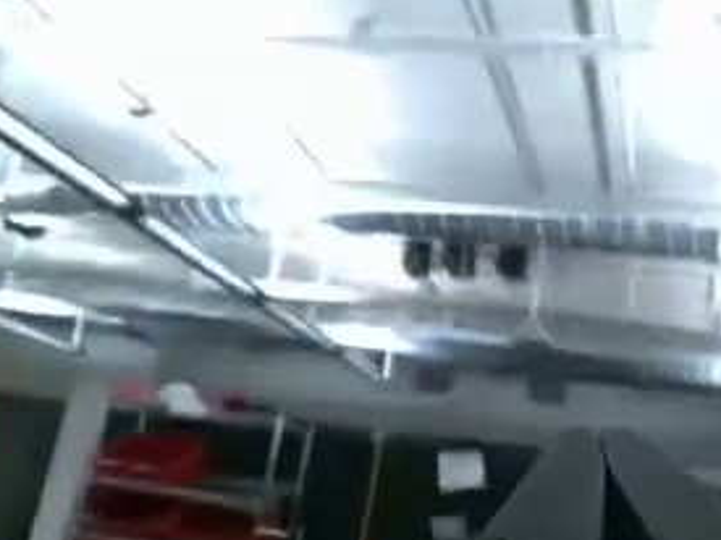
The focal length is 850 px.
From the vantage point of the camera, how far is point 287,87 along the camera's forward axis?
307.5 cm

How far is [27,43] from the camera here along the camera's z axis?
10.007ft

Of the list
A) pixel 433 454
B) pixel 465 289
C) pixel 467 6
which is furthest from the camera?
pixel 433 454

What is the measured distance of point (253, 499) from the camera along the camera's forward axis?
483.1 cm

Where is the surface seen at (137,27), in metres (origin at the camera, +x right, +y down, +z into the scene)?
(-0.678, -0.757, 2.895)

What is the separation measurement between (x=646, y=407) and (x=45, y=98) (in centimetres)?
322.1

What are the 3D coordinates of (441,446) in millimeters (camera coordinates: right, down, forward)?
(474, 1023, 4868)

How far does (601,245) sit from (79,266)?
2762mm

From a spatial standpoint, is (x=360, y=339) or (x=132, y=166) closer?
(x=132, y=166)

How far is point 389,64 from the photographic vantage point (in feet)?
9.261

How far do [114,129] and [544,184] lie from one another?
5.488 feet

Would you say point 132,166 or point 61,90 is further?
point 132,166

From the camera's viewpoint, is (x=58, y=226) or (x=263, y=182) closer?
(x=263, y=182)

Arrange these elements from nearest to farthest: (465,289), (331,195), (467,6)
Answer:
1. (467,6)
2. (331,195)
3. (465,289)

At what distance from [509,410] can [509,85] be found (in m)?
2.446

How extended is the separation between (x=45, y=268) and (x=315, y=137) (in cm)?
215.4

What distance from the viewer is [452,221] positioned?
3.807 m

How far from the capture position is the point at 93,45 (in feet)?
9.929

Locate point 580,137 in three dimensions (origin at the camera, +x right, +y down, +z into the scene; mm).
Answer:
(789, -476, 2989)

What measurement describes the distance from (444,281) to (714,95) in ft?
6.534

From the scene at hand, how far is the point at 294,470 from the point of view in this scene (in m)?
4.886

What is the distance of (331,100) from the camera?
3092 mm

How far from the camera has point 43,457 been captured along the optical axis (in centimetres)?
489.5
